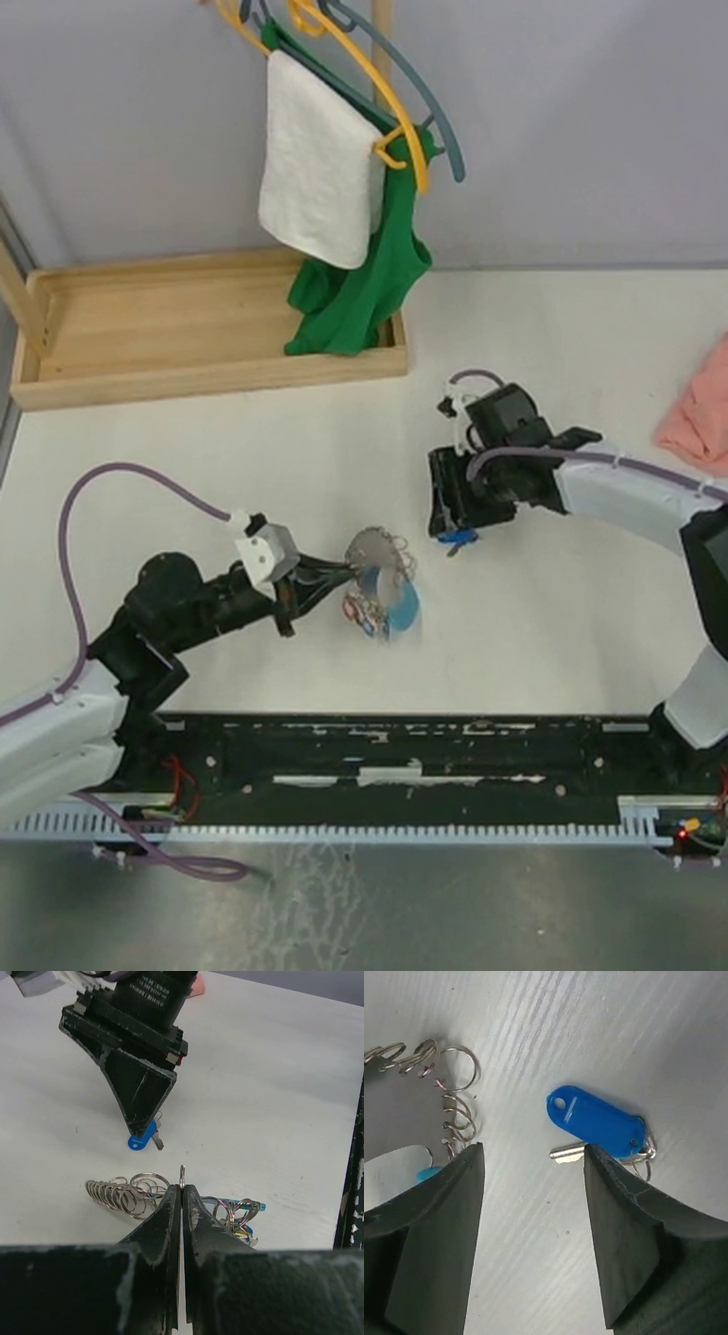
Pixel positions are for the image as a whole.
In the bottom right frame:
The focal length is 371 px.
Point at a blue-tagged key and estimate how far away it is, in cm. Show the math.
Position in the image: (601, 1122)
Endpoints: (554, 1123), (648, 1127)
Apparent size = √((648 − 554)² + (1127 − 1123)²) = 94 px
True size ≈ 4.3 cm
Distance = focal length × true size / apparent size = 371 × 4.3 / 94 = 17.0 cm
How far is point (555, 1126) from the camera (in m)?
0.185
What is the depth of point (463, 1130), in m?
0.208
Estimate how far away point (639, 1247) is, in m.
0.072
